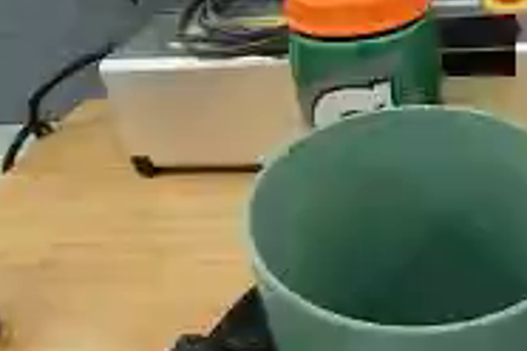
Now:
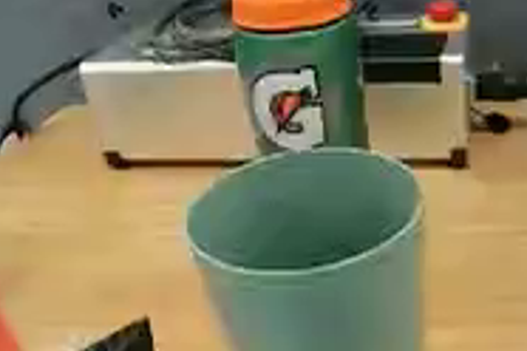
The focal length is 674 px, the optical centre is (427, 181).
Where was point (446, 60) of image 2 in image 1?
[522, 49]
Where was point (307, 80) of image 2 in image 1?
[382, 96]
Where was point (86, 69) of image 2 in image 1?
[107, 67]
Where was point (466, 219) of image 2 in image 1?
out of view
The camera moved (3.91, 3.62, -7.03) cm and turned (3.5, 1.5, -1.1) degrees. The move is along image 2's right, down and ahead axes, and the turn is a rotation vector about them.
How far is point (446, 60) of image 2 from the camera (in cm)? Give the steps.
Match in image 1: (522, 49)
Lens distortion: small
Corrected for the turn = (522, 49) rotated by (-3.5, -1.5, 1.1) degrees = (505, 93)
Disparity in x = 505 − 446 = 59 px
Pixels from centre = 505 − 427 = 78 px
Depth = (focal length × move right − pixels from centre × move ahead) ÷ disparity = (674 × 3.91 − 78 × (-7.03)) ÷ 59 = (2635.34 − (-548.34)) ÷ 59 = 3183.68 ÷ 59 = 54.0 cm
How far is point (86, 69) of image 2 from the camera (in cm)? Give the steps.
Match in image 1: (107, 67)
Lens distortion: small
Corrected for the turn = (107, 67) rotated by (-3.5, -1.5, 1.1) degrees = (90, 101)
Disparity in y = 101 − 69 = 32 px
Pixels from centre = 101 − 181 = -80 px
Depth = (focal length × move down − pixels from centre × move ahead) ÷ disparity = (674 × 3.62 − (-80) × (-7.03)) ÷ 32 = (2439.88 − 562.4) ÷ 32 = 1877.48 ÷ 32 = 58.7 cm
